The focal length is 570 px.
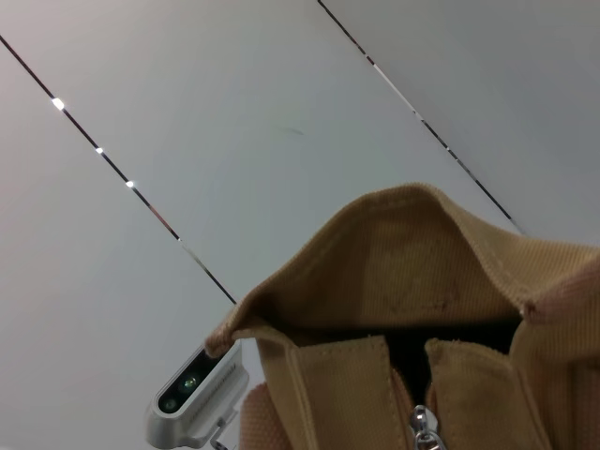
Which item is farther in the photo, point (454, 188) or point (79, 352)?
point (454, 188)

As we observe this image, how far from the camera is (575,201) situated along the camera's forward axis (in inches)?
33.49

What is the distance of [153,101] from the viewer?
85.5 centimetres

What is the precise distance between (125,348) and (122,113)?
34.0 centimetres

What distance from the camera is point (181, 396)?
1.573 ft

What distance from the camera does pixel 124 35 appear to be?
2.838ft

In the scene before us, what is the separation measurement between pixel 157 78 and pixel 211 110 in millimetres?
93

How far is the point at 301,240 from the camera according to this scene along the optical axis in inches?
33.89

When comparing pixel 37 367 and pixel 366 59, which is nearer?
pixel 37 367

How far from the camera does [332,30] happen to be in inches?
36.22

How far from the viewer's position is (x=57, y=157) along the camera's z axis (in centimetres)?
81.7

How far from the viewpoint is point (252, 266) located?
0.841m

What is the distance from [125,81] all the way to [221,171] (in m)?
0.195

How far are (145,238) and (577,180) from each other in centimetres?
62.9

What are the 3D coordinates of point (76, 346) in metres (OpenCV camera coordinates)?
(-0.313, 0.164, 0.779)

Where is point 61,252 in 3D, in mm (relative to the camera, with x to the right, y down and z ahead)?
(-340, 37, 795)

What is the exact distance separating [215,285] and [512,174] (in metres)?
0.484

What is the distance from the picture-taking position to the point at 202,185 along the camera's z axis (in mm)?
847

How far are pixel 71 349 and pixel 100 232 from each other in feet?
0.534

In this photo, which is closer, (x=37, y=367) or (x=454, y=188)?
(x=37, y=367)

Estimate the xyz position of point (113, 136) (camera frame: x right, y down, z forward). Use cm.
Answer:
(-28.2, -13.1, 83.6)
